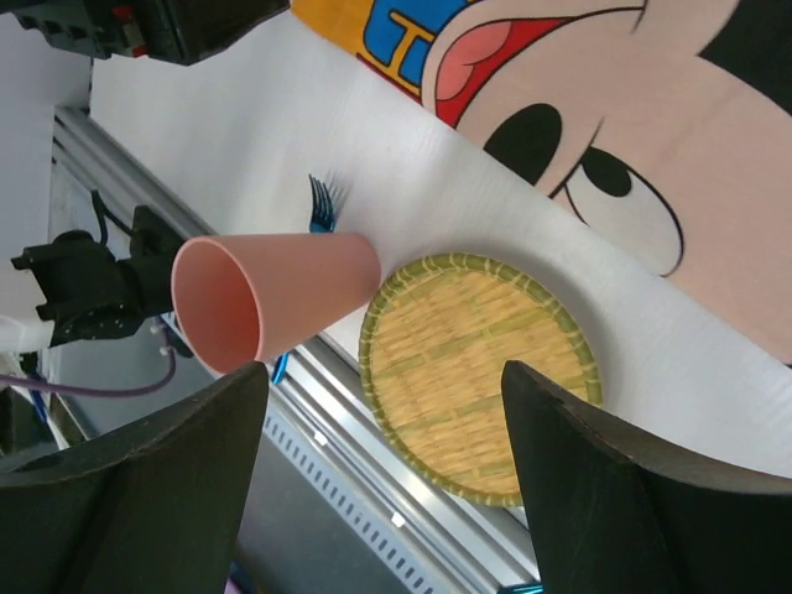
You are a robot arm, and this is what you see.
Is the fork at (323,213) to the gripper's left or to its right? left
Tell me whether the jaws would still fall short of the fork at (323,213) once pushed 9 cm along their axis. yes
